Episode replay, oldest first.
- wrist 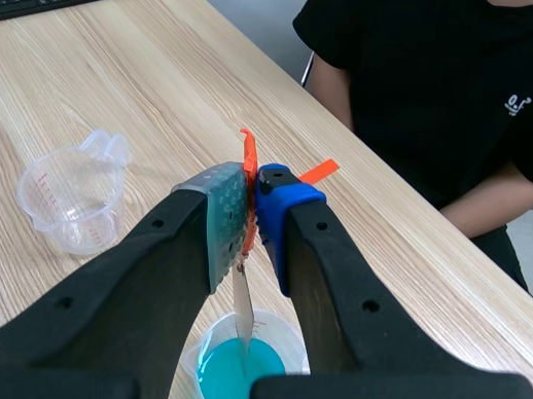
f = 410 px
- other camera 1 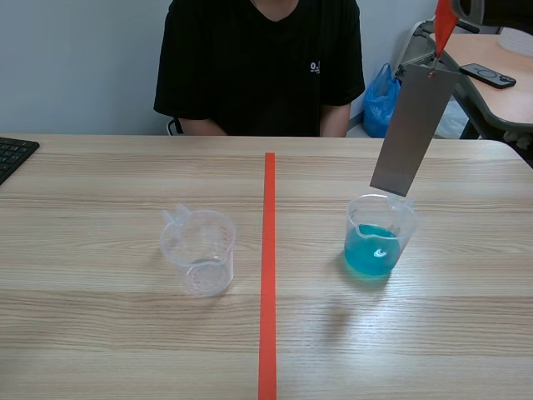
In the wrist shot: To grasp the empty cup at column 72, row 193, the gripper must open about 9.5 cm.
